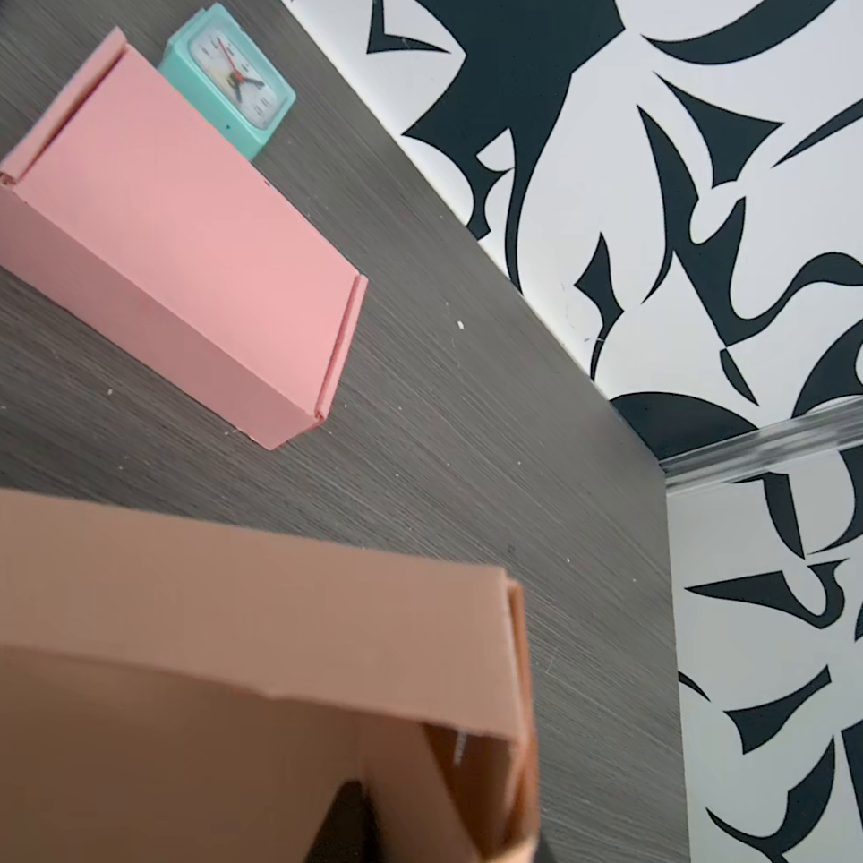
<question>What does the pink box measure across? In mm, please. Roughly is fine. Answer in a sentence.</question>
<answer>I'd say 107 millimetres.</answer>
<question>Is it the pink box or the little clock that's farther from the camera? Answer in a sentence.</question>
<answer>The little clock lies farther out.</answer>
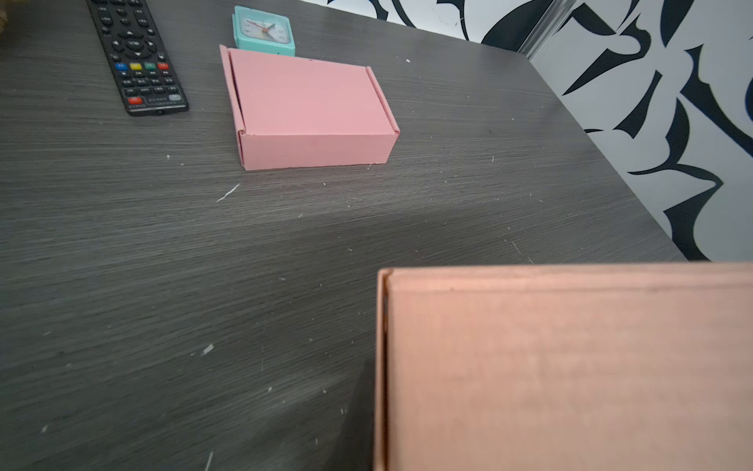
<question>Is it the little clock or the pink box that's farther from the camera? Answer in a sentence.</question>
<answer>The little clock lies farther out.</answer>
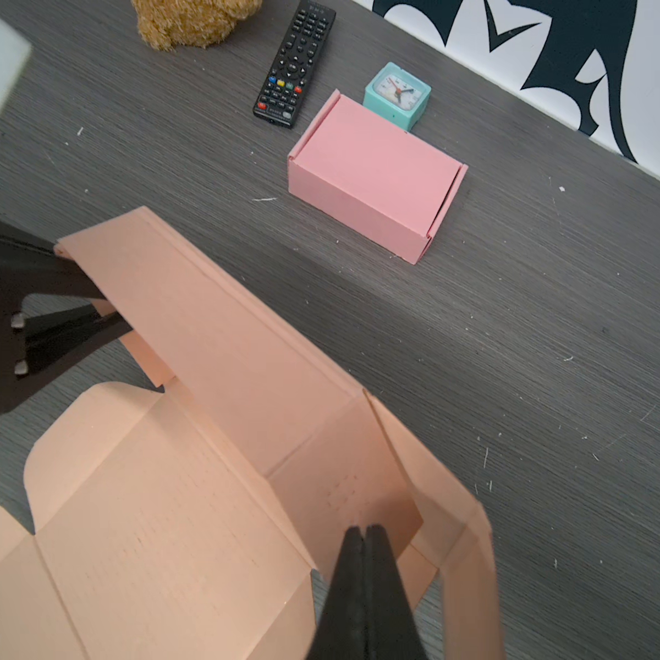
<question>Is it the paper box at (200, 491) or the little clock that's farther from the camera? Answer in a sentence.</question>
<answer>The little clock lies farther out.</answer>
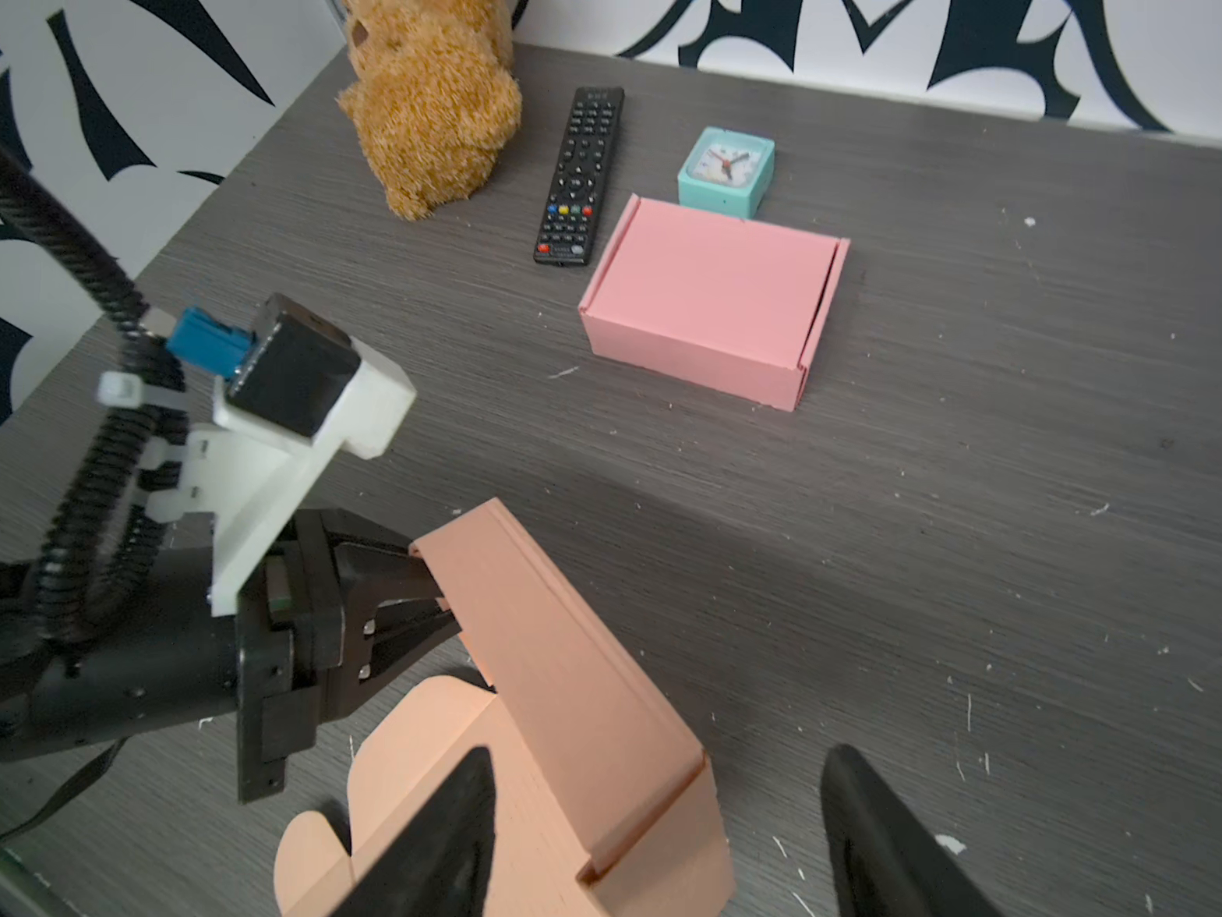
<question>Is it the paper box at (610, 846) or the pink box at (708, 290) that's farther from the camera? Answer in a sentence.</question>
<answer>The pink box lies farther out.</answer>
